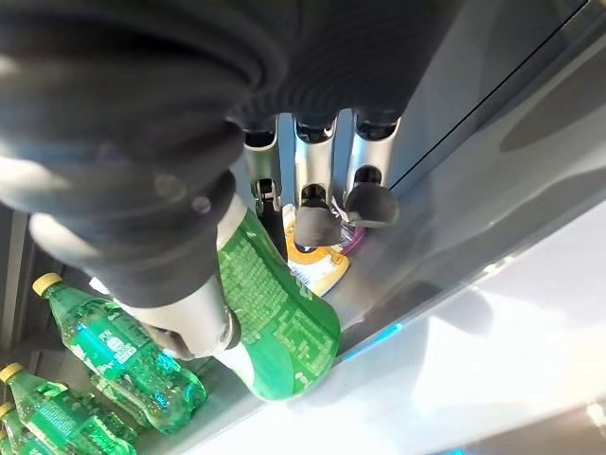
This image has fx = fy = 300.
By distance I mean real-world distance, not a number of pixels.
The distance of point <212, 227> from point <392, 280> is about 15.0 cm.
The estimated depth of point <212, 227> from the camera is 7.2 cm.
Measured from the camera, point <253, 274> is 12.3 cm away.
The camera's distance to point <590, 159> comes out to 11.7 cm.
Point <69, 329> and point <536, 332> differ in depth, and the closer of them is point <536, 332>.
From the viewpoint of this photo, point <296, 297> is 14.0 cm away.
Going straight from point <253, 274> to point <590, 159> covers 14.2 cm.
From where the picture was taken, point <392, 280> is about 19.2 cm away.
